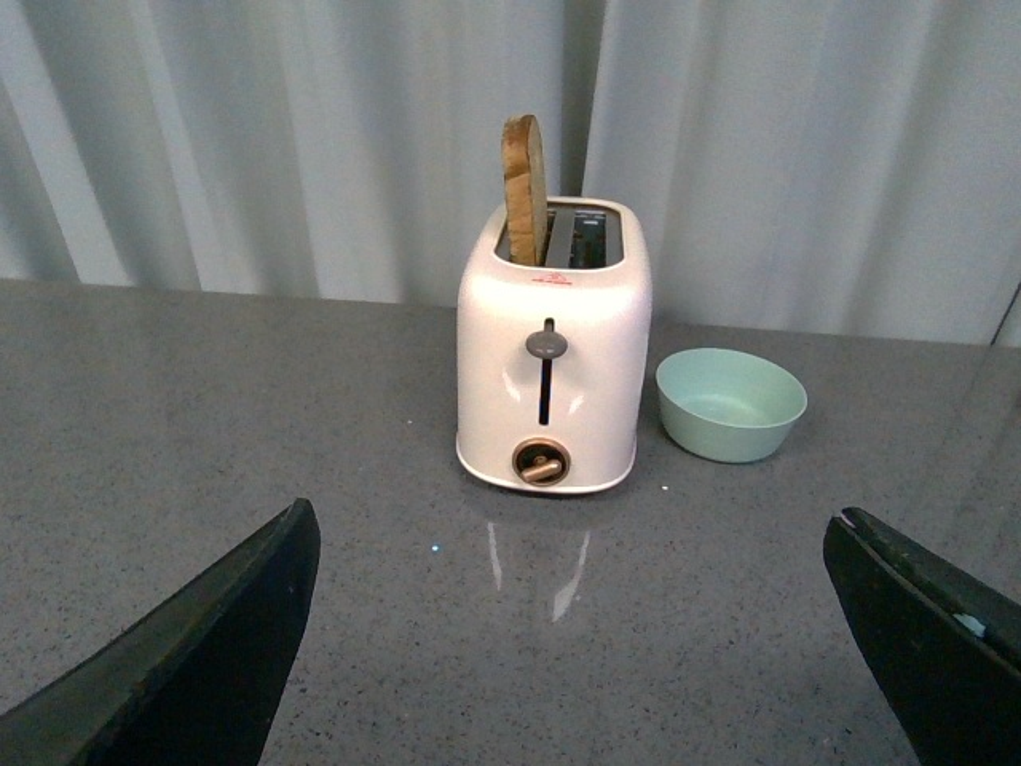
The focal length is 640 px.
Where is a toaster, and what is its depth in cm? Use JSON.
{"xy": [551, 334], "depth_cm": 36.5}
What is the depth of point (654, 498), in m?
0.465
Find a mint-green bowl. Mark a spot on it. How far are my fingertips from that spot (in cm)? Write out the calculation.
Where the fingertips would meet: pixel (565, 526), depth ≈ 10.2 cm
Mint-green bowl: pixel (731, 406), depth ≈ 57.1 cm
Forward = object depth − fingertip depth = 57.1 − 10.2 = 46.9 cm
Right of the fingertips ≈ 19.0 cm
Down from the fingertips ≈ -0.9 cm
Total distance = √(forward² + right² + down²) = √(46.9² + 19.0² + (-0.9)²) = 50.6 cm
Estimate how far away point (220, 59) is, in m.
0.622
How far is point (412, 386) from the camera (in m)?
0.594
